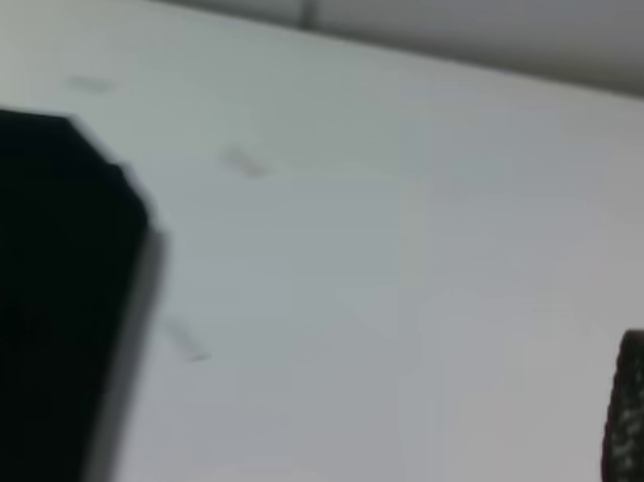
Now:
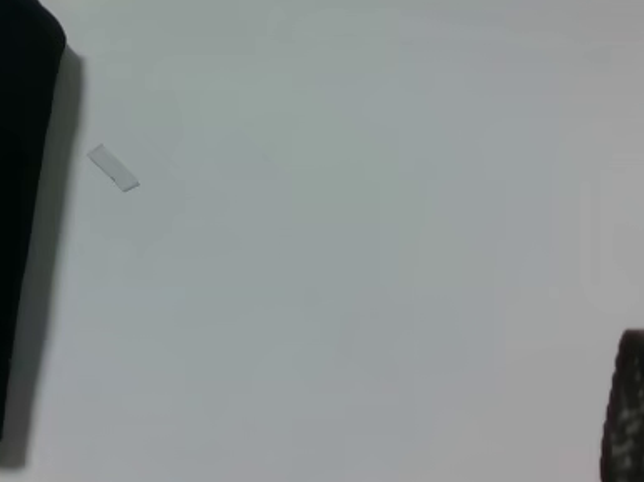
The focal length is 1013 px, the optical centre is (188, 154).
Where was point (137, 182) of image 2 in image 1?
[205, 354]
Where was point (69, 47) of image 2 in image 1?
[155, 224]
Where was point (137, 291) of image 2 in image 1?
[195, 456]
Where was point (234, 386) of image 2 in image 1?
out of view
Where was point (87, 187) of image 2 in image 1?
[159, 354]
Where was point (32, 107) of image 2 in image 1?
[118, 277]
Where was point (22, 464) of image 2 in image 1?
out of view
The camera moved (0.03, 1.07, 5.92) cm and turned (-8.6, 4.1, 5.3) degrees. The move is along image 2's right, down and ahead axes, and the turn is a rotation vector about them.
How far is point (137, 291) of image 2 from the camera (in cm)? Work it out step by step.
Match in image 1: (195, 456)
Lens distortion: small
With the camera's turn undone = (195, 456) rotated by (8.6, -4.1, -5.3) degrees = (143, 298)
Parallax in y = 298 − 291 = 7 px, too small to triangulate
Depth by eye ≈ 41.5 cm
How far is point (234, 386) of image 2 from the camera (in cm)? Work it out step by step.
Match in image 1: out of view, so can't triangulate
Depth by eye ≈ 38.6 cm
